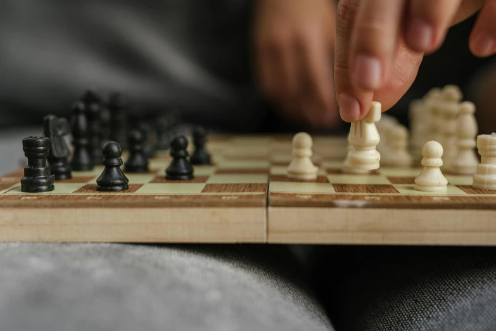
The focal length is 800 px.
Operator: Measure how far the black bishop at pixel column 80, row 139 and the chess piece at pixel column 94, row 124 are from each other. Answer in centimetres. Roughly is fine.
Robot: 3 cm
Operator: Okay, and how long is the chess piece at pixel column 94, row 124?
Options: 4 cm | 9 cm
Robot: 4 cm
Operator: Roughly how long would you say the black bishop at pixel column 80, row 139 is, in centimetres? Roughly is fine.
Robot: 4 cm
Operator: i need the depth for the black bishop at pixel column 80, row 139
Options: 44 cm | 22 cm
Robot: 44 cm
